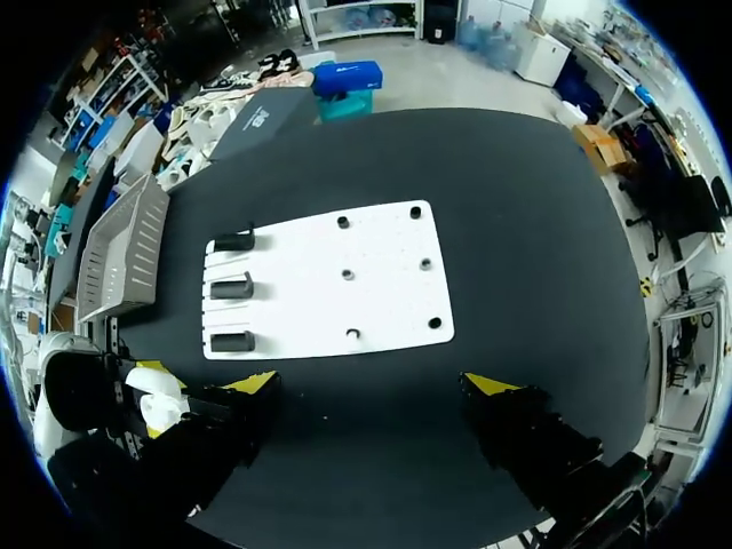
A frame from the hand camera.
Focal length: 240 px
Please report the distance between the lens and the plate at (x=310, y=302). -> about 250 mm
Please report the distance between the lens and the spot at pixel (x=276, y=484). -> about 215 mm
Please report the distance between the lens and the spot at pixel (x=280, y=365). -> about 247 mm
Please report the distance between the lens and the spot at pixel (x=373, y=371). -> about 238 mm
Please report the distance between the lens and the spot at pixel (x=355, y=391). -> about 235 mm
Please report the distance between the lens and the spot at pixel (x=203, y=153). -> about 609 mm
